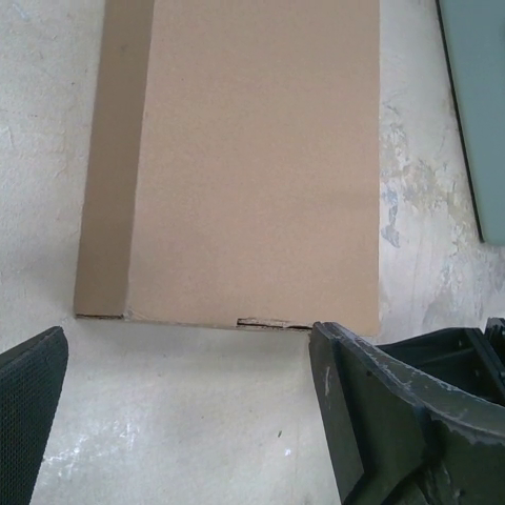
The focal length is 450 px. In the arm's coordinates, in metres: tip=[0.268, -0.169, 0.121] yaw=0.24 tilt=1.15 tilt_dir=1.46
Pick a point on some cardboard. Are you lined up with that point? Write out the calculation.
Cardboard: at (229, 241)
Spot straight below the gripper: (73, 334)
Error right in the picture ≈ 0.052 m
Error up in the picture ≈ 0.045 m
Picture right, in the arm's axes = (cos(yaw), sin(yaw)) = (cos(0.24), sin(0.24)) = (0.971, 0.238)
Picture up, in the arm's axes = (-sin(yaw), cos(yaw)) = (-0.238, 0.971)
Move = error right × picture right + error up × picture up = 0.052 × (0.971, 0.238) + 0.045 × (-0.238, 0.971) = (0.040, 0.056) m
New position = tip + move = (0.268, -0.169) + (0.040, 0.056) = (0.308, -0.113) m
Distance to move = √(0.040² + 0.056²) = 0.069 m
Lined up (within 0.02 m)? 0.069 ≥ 0.02, so no
